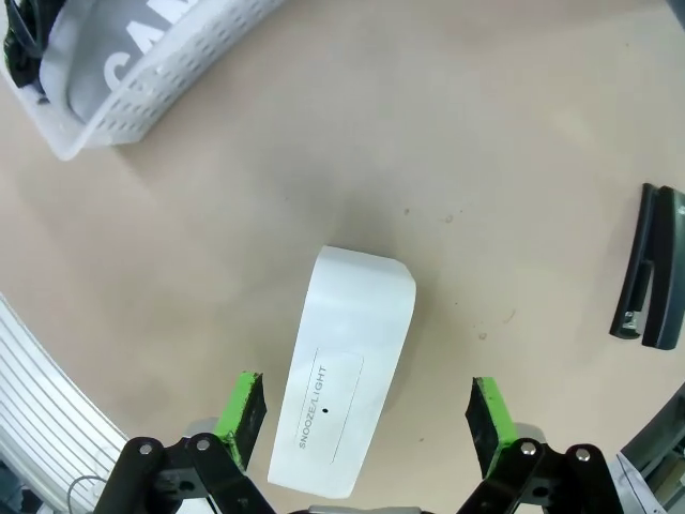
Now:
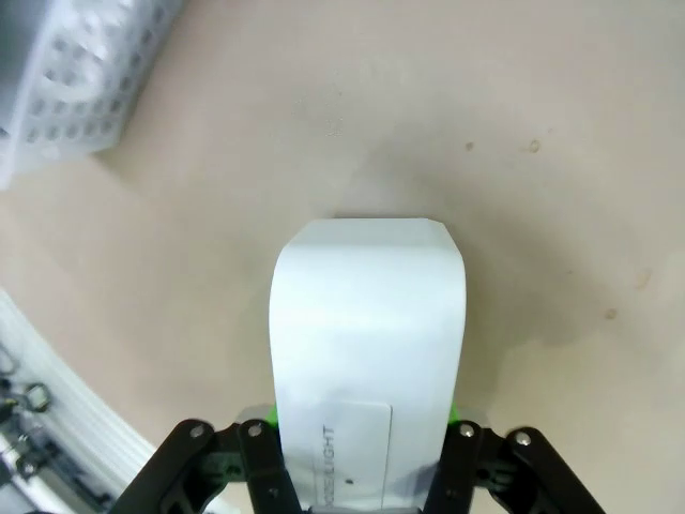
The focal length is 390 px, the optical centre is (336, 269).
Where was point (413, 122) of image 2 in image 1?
[375, 188]
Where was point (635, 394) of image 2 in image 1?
[496, 395]
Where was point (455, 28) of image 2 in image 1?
[419, 131]
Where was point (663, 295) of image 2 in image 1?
[521, 327]
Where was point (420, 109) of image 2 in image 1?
[381, 181]
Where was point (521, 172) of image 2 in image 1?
[437, 234]
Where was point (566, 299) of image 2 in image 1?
[452, 320]
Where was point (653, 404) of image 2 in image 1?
[510, 404]
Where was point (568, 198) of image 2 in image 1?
[464, 256]
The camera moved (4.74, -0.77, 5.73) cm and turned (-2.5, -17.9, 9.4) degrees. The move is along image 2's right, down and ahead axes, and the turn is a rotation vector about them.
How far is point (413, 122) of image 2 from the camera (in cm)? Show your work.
Match in image 1: (375, 188)
Lens distortion: too large to triangulate
Estimated depth ≈ 13.3 cm
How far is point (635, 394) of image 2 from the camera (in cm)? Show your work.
Match in image 1: (496, 395)
Lens distortion: too large to triangulate
Estimated depth ≈ 13.3 cm
